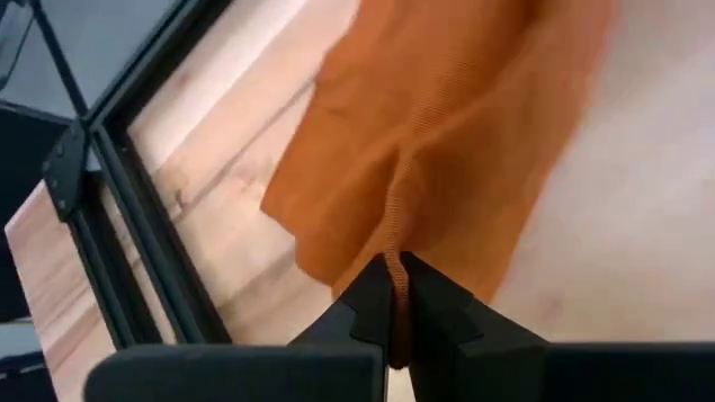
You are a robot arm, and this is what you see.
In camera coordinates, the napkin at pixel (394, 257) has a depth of 10 centimetres.
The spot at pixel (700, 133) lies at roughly 15 centimetres from the camera.
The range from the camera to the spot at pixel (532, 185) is 17 centimetres.
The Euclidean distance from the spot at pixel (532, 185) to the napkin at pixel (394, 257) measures 10 centimetres.
